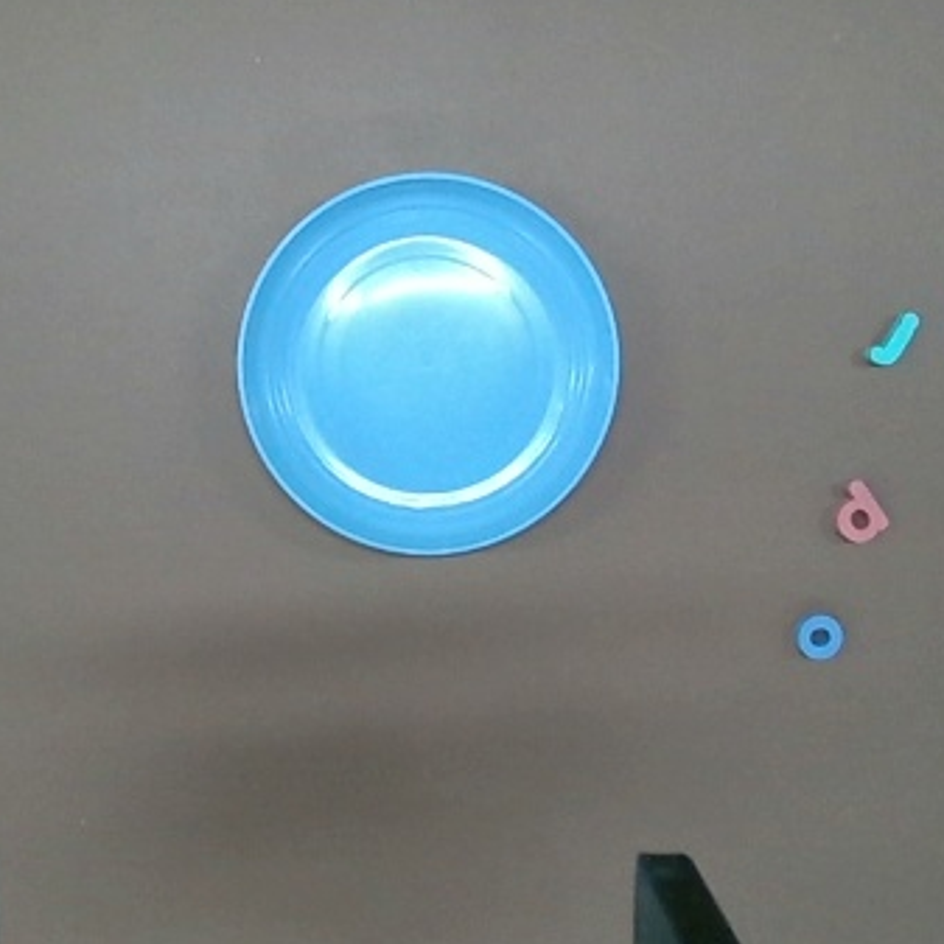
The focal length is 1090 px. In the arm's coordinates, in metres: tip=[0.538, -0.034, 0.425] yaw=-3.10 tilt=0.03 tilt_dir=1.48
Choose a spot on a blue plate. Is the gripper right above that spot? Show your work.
Blue plate: pixel (429, 345)
Spot straight below the gripper: (372, 488)
Offset right in the picture ≈ 0.033 m
Offset up in the picture ≈ 0.075 m
Picture right, in the arm's axes = (cos(yaw), sin(yaw)) = (cos(-3.10), sin(-3.10)) = (-0.999, -0.042)
Picture up, in the arm's axes = (-sin(yaw), cos(yaw)) = (0.042, -0.999)
Move = offset right * picture right + offset up * picture up = 0.033 * (-0.999, -0.042) + 0.075 * (0.042, -0.999) = (-0.030, -0.076) m
Goal = tip + move = (0.538, -0.034) + (-0.030, -0.076) = (0.508, -0.110) m
Length of the move = sqrt((-0.030)^2 + (-0.076)^2) = 0.082 m
Lined up (within 0.02 m)? 0.082 >= 0.02, so no
